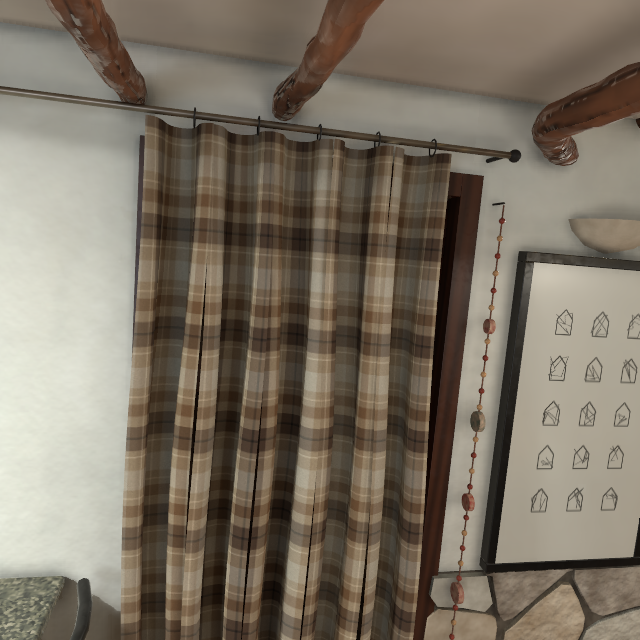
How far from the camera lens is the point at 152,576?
1.316m

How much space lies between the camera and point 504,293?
1.462 meters

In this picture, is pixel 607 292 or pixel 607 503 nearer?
pixel 607 292

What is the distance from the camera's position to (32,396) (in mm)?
1257

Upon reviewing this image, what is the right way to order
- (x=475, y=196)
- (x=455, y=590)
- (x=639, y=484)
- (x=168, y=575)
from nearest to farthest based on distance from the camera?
(x=168, y=575)
(x=475, y=196)
(x=455, y=590)
(x=639, y=484)

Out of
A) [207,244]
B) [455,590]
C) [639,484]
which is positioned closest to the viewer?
[207,244]

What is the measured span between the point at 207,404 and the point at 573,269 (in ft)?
3.380

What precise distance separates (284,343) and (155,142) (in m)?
0.537

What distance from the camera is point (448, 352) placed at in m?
1.443

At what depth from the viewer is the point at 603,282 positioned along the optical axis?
4.840ft

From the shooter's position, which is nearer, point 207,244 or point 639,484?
point 207,244

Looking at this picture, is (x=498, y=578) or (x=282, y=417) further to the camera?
(x=498, y=578)

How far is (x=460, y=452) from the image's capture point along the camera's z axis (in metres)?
1.504

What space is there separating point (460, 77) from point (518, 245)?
1.533ft

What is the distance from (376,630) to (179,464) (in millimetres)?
763

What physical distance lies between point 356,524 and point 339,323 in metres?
0.491

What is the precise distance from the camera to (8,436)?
125.8 centimetres

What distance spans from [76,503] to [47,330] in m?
0.434

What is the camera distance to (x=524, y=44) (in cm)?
103.9

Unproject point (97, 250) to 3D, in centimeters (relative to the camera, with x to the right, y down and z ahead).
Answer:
(-51.8, -16.2, 124.0)

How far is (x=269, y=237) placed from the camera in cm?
117.2

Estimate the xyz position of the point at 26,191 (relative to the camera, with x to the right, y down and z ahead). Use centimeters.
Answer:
(-65.7, -28.8, 119.4)

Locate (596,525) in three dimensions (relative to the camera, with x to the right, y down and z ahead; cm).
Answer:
(82.3, 61.1, 158.6)
